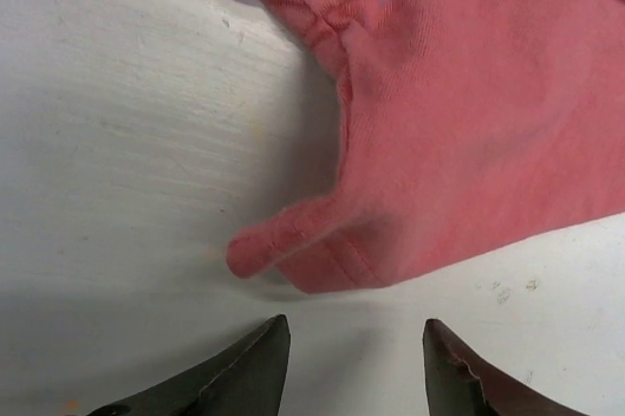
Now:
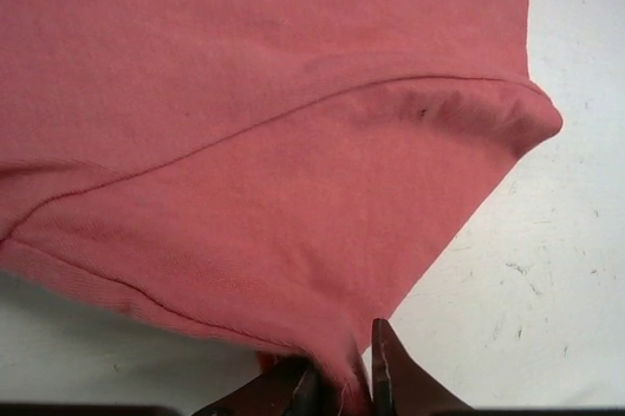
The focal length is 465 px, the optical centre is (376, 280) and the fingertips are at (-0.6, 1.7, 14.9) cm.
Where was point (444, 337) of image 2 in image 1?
[600, 275]
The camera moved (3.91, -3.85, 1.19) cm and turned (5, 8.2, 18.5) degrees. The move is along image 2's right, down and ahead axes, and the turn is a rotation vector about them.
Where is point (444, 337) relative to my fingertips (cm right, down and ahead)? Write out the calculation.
Match in image 1: (600, 275)
Lens distortion: small
Corrected for the turn = (600, 275) rotated by (-5, -8.2, -18.5) degrees = (517, 258)
Shift in y = 258 - 337 = -79 px
Pixels from centre = 258 - 280 = -22 px
Depth = (focal length * move down - pixels from centre * move ahead) / shift = (465 * (-3.85) - (-22) * 1.19) / (-79) = (-1790.25 - (-26.18)) / (-79) = -1764.07 / (-79) = 22.3 cm
Right of the camera = (x - centre x) * depth / focal length = (444 - 376) * 22.3 / 465 = 3.3 cm
Down from the camera = (y - centre y) * depth / focal length = (337 - 280) * 22.3 / 465 = 2.7 cm
From the fingertips = (right, down, depth) - fingertips = (3.3, 2.7, 22.3) - (-0.6, 1.7, 14.9) = (3.9, 1.0, 7.4) cm
Between the fingers? no
